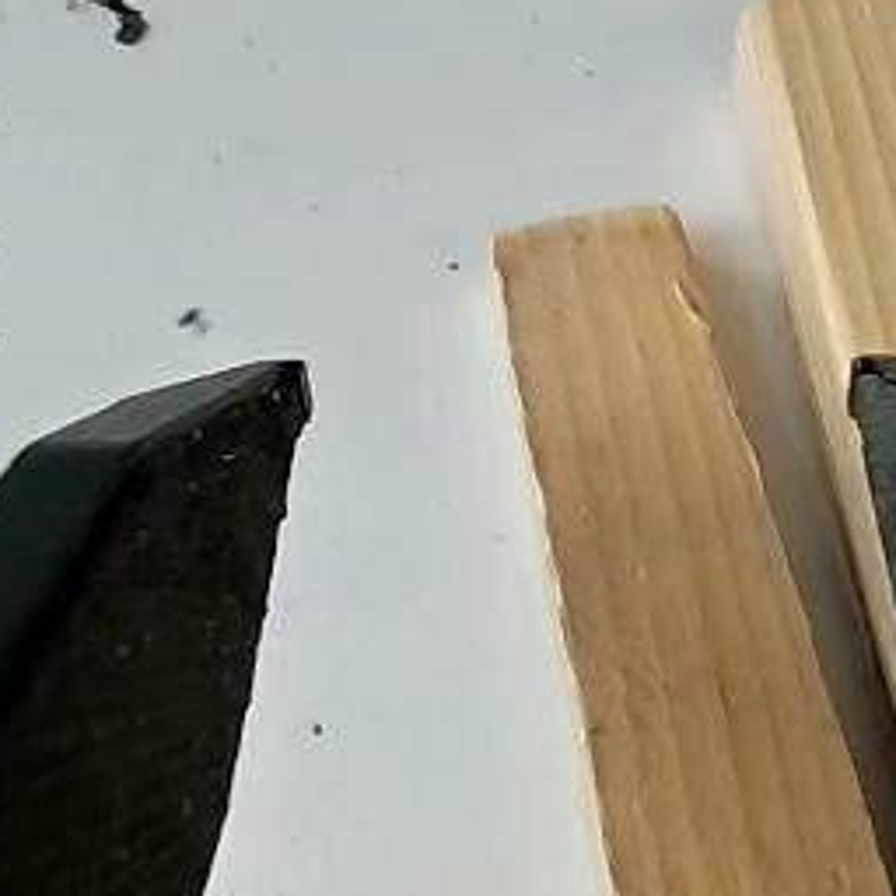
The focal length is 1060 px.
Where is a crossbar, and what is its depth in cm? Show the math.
Position in the image: (691, 596)
Endpoints: (575, 700), (815, 636)
Size in the image = √((815 − 575)² + (700 − 636)²) = 248 px
Actual size ≈ 2.5 cm
Depth = focal length × actual size ÷ size in the image = 1060 × 2.5 ÷ 248 = 10.7 cm
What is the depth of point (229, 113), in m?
0.150
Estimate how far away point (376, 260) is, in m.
0.136
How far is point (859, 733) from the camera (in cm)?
10.8
